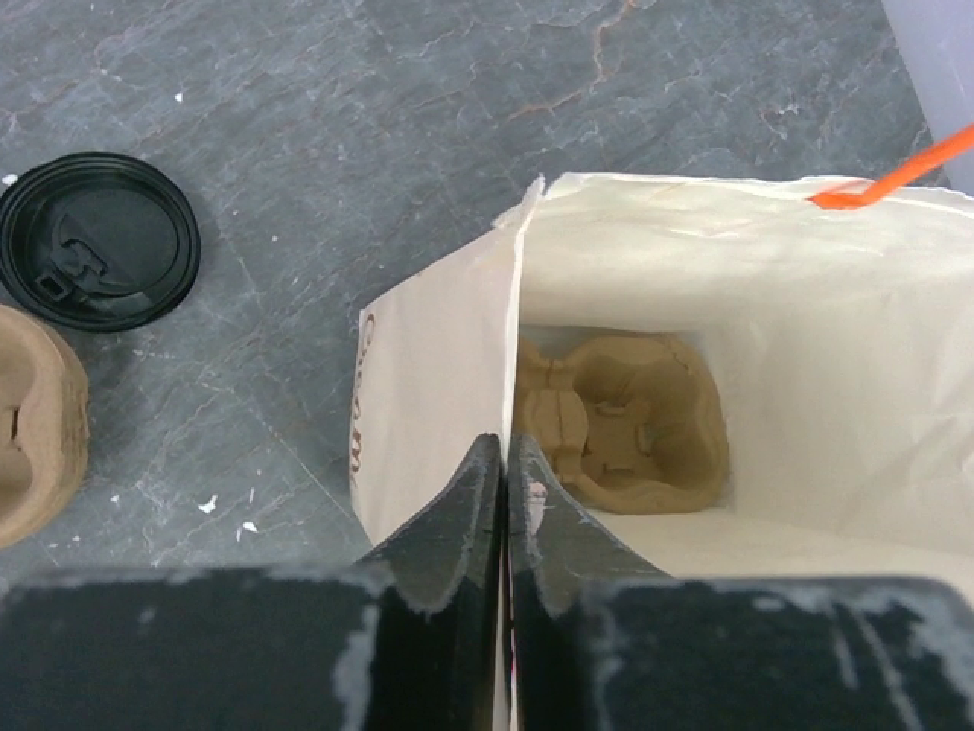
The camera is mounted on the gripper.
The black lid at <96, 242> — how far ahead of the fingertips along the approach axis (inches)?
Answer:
7.3 inches forward.
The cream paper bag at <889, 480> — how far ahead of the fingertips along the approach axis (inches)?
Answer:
2.2 inches forward.
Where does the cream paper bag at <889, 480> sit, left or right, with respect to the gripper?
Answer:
It's right for the cream paper bag at <889, 480>.
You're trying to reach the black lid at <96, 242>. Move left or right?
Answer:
Going by the photo, left.
